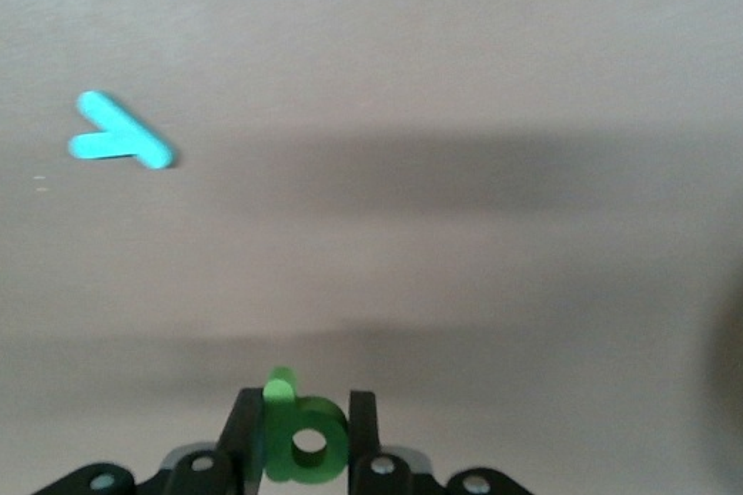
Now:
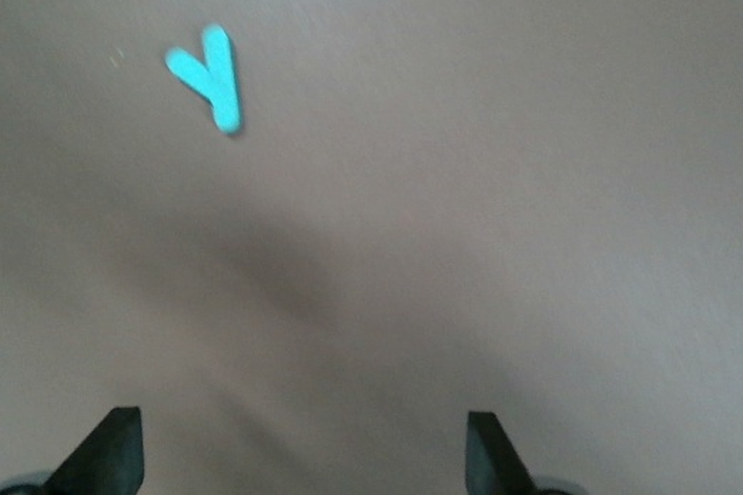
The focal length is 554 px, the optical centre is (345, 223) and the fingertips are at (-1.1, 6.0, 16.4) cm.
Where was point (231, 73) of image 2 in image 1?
[128, 118]
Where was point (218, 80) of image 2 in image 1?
[122, 132]
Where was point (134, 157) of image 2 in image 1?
[121, 246]
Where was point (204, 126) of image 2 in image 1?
[144, 176]
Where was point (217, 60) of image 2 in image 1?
[108, 118]
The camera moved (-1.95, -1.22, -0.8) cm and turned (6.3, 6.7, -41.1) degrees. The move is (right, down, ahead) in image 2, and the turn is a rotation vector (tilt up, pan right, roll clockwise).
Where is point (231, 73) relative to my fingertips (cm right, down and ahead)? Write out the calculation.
Same point in image 1: (128, 118)
Lens distortion: small
Without the rotation = (128, 118) rotated by (-6.3, -6.7, 41.1) degrees = (169, 32)
Disparity in x = 169 - 231 = -62 px
Pixels from centre = 169 - 345 = -176 px
Depth = (focal length * move right - pixels from centre * move ahead) / disparity = (554 * (-1.95) - (-176) * (-0.8)) / (-62) = (-1080.3 - 140.8) / (-62) = -1221.1 / (-62) = 19.7 cm
Right of the camera = (x - centre x) * depth / focal length = (231 - 345) * 19.7 / 554 = -4.1 cm
Down from the camera = (y - centre y) * depth / focal length = (73 - 223) * 19.7 / 554 = -5.3 cm
Offset = (right, down, depth) - fingertips = (-4.1, -5.3, 19.7) - (-1.1, 6.0, 16.4) = (-3.0, -11.3, 3.3) cm
If I closed now, would that point be between the fingertips? no
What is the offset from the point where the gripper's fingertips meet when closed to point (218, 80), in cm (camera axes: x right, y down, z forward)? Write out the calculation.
Same point in image 1: (122, 132)
Lens distortion: small
Without the rotation = (122, 132) rotated by (-6.3, -6.7, 41.1) degrees = (154, 38)
Disparity in x = 154 - 218 = -64 px
Pixels from centre = 154 - 345 = -191 px
Depth = (focal length * move right - pixels from centre * move ahead) / disparity = (554 * (-1.95) - (-191) * (-0.8)) / (-64) = (-1080.3 - 152.8) / (-64) = -1233.1 / (-64) = 19.3 cm
Right of the camera = (x - centre x) * depth / focal length = (218 - 345) * 19.3 / 554 = -4.4 cm
Down from the camera = (y - centre y) * depth / focal length = (80 - 223) * 19.3 / 554 = -5.0 cm
Offset = (right, down, depth) - fingertips = (-4.4, -5.0, 19.3) - (-1.1, 6.0, 16.4) = (-3.3, -11.0, 2.9) cm
If I closed now, would that point be between the fingertips? no
